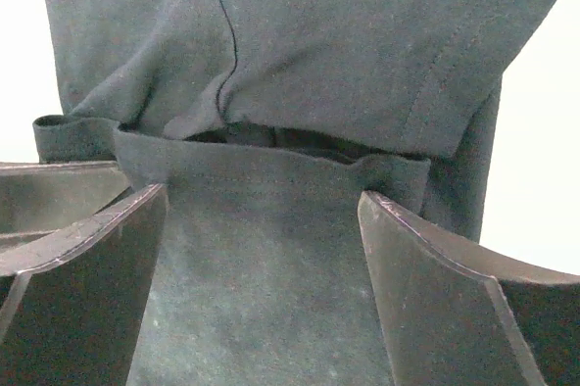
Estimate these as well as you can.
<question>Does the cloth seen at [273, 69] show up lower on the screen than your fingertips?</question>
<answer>No</answer>
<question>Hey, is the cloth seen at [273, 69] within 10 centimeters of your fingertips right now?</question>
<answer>Yes</answer>
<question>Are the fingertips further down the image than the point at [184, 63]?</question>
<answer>Yes</answer>
